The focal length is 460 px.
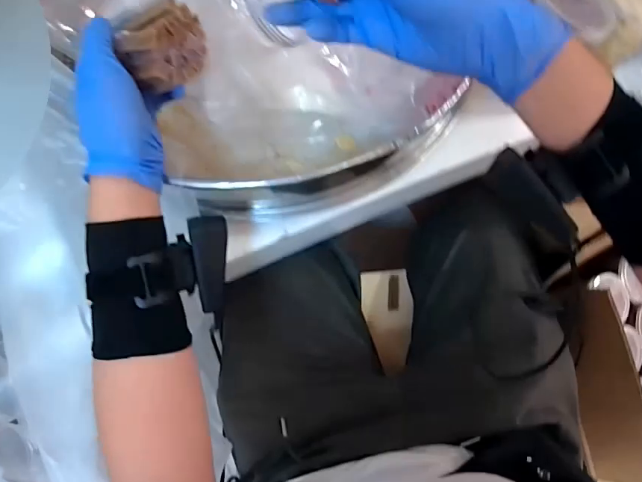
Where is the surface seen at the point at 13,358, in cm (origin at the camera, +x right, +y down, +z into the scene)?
(-23.7, 8.3, 28.7)

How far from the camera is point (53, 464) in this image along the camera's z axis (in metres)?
0.268

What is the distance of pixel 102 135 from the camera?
0.934ft

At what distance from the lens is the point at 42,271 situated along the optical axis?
0.315 meters

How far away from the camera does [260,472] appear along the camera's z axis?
1.510ft

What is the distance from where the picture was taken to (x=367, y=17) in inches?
10.23

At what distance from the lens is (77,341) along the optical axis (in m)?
0.322

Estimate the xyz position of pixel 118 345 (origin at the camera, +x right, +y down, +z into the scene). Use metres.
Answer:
(-0.142, 0.071, 0.293)

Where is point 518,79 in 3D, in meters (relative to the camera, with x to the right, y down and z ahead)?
(0.109, -0.091, 0.226)

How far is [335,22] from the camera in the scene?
264mm

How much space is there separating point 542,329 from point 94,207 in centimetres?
45.3

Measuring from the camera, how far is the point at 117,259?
298 millimetres

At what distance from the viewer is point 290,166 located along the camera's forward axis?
423 millimetres
